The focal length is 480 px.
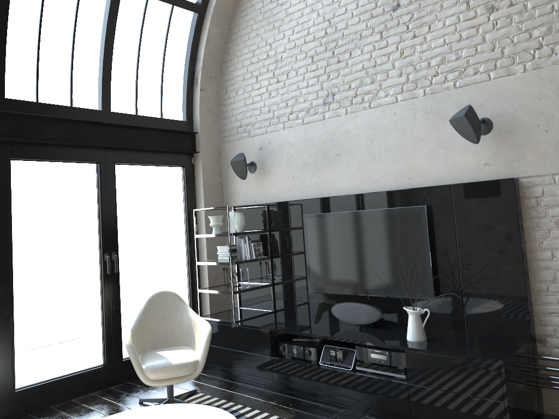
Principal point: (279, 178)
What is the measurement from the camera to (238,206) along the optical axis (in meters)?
4.96

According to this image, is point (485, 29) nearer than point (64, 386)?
Yes

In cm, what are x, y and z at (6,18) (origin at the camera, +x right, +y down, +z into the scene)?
(-242, -142, 429)

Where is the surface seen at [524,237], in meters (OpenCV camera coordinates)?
(1.83, 0.44, 3.61)

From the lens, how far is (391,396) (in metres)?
3.56

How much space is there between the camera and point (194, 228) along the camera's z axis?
18.7ft

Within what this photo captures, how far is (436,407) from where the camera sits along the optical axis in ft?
10.9

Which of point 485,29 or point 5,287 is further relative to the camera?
point 5,287

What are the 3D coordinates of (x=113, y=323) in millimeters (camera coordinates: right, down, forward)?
(-1664, 1458, 4851)

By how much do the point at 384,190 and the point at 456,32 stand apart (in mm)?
1475

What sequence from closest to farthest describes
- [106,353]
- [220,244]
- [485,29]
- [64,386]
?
1. [485,29]
2. [64,386]
3. [106,353]
4. [220,244]

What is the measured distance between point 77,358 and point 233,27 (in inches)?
178

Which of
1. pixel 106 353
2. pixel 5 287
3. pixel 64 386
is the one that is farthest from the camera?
pixel 106 353

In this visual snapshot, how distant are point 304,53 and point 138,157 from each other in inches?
83.2

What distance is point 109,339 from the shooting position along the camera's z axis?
480 centimetres

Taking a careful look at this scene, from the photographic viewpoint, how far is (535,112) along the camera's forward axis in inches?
141

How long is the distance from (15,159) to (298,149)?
106 inches

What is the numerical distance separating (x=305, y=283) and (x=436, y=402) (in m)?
1.84

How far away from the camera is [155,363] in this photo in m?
3.89

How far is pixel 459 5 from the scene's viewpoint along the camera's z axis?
3980 millimetres

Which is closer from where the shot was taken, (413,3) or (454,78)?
(454,78)

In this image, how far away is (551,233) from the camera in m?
3.50

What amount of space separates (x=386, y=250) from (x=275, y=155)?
5.67 feet
